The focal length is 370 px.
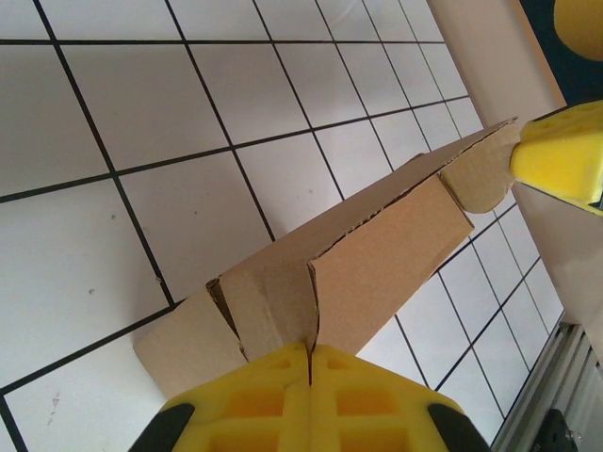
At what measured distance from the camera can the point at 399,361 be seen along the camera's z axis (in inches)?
14.55

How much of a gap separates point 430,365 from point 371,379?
0.363 m

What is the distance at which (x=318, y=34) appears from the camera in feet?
1.414

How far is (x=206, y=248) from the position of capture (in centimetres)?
28.2

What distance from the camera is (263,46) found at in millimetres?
373

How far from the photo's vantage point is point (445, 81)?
595 millimetres

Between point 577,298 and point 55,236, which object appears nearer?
point 55,236

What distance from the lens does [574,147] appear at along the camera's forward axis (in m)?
0.164

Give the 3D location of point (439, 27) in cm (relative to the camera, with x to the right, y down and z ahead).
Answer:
(24.3, -34.8, 64.1)

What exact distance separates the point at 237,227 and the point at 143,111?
113 mm

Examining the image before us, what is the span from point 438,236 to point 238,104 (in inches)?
8.86

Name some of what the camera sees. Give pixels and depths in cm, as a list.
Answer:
- box (377,254): 15.9 cm

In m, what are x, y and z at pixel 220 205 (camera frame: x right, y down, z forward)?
(-0.064, -0.018, 0.298)

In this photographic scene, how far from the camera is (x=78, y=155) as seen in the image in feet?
0.805

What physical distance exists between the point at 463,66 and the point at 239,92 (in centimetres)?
48.4

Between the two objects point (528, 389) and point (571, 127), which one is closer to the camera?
point (571, 127)

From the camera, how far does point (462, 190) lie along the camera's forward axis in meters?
0.196
